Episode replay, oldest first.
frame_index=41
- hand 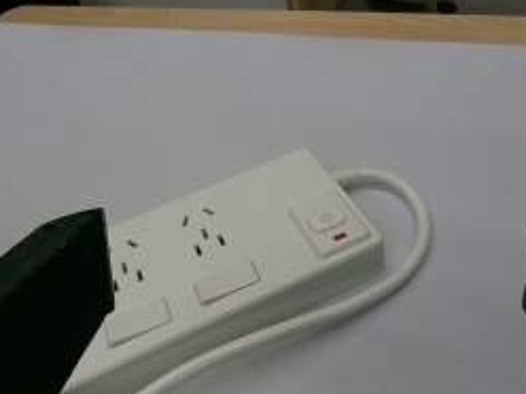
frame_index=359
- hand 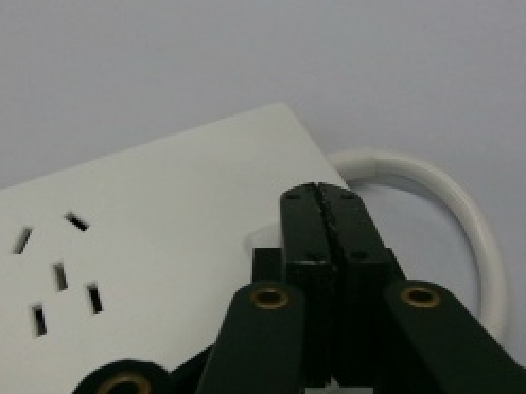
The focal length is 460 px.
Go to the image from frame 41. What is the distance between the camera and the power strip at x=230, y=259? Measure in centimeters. I'd say 23 centimeters.
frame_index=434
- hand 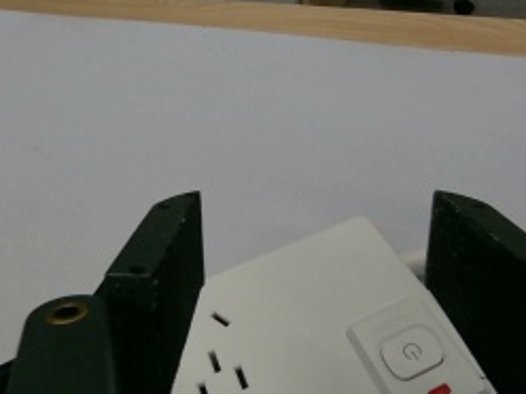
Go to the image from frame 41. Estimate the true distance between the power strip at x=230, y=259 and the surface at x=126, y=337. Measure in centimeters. About 6 centimeters.
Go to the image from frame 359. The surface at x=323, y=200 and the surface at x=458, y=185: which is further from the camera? It would be the surface at x=458, y=185.
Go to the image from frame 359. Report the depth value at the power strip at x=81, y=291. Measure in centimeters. 11 centimeters or so.
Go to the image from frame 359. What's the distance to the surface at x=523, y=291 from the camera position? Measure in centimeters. Estimated at 13 centimeters.
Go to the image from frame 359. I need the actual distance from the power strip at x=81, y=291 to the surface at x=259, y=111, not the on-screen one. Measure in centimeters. Estimated: 7 centimeters.
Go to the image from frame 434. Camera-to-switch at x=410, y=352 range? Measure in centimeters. Estimated at 14 centimeters.
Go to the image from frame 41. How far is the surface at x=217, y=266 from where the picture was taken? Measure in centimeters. Estimated at 22 centimeters.
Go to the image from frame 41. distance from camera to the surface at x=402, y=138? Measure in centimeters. About 30 centimeters from the camera.
